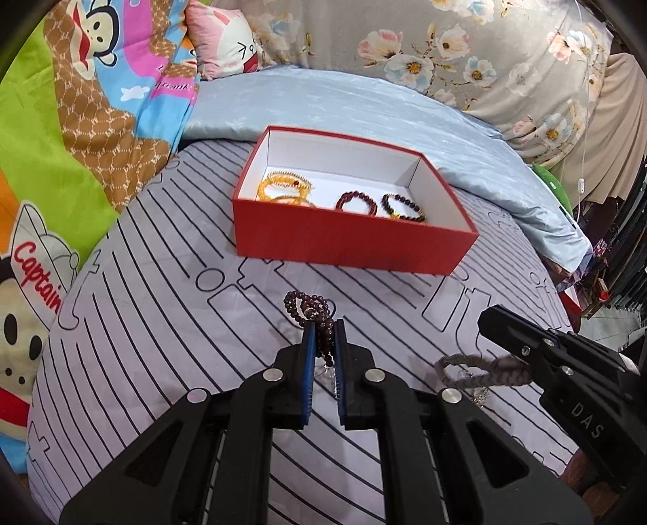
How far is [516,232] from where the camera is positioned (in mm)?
375

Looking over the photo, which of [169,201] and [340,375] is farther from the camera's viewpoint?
[169,201]

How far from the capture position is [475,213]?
367mm

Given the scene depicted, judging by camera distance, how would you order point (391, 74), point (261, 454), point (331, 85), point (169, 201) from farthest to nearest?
point (391, 74)
point (331, 85)
point (169, 201)
point (261, 454)

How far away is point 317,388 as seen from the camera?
161mm

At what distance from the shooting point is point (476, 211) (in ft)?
1.224

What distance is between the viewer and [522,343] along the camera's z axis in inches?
3.67

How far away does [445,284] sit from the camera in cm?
24.5

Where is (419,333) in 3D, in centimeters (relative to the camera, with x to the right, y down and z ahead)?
(8.4, 6.3, 20.3)

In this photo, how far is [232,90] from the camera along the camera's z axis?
50.5 cm

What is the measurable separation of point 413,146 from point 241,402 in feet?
1.588

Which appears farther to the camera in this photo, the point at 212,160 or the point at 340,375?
the point at 212,160

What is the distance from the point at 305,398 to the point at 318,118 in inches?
18.47

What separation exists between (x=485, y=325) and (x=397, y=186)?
0.950 feet

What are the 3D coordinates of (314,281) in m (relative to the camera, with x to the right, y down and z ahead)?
(-0.008, 0.017, 0.219)

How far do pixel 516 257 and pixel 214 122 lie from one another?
1.803 ft

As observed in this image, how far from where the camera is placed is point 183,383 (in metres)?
0.140

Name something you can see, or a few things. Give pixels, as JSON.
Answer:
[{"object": "black-and-gold bracelet", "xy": [403, 207]}, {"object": "blurred watch", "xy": [481, 370]}, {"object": "dark red bracelet", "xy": [355, 203]}, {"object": "dark purple bead necklace", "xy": [308, 313]}]
